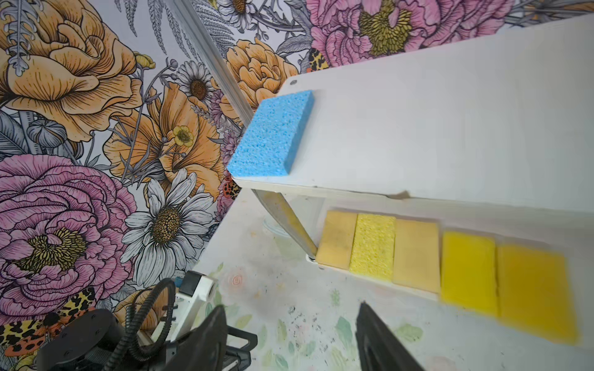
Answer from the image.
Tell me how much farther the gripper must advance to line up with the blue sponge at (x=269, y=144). approx. 16.4 cm
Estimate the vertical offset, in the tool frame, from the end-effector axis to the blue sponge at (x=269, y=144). 3.1 cm up
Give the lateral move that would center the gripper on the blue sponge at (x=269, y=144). 2.7 cm left
